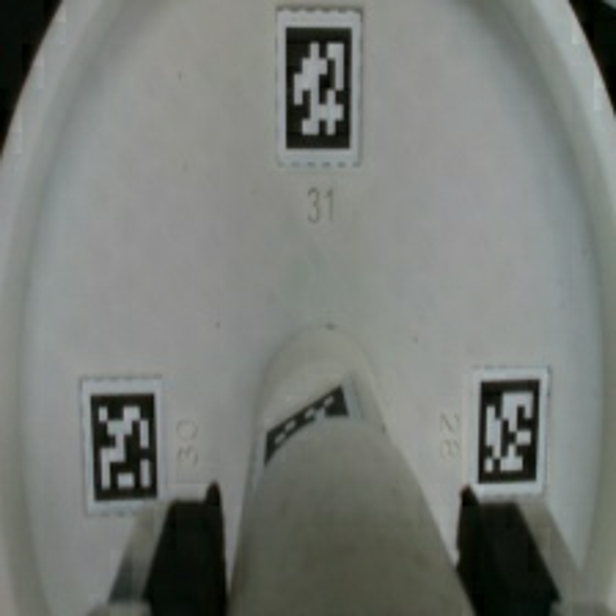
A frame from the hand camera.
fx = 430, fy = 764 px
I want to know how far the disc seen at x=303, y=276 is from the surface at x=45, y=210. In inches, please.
3.1

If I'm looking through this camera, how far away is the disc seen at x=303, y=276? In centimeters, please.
14.0

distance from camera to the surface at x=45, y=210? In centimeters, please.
13.2

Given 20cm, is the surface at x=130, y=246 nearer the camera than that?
yes

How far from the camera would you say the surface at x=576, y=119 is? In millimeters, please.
135

